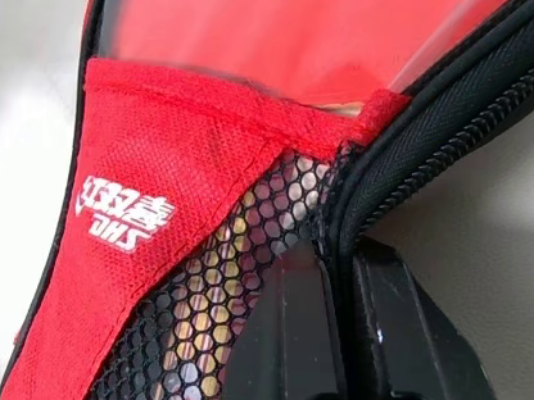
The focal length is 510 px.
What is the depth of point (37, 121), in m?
0.22
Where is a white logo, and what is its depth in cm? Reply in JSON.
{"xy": [127, 216], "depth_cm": 11.8}
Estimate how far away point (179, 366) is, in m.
0.10
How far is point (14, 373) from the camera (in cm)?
13.6
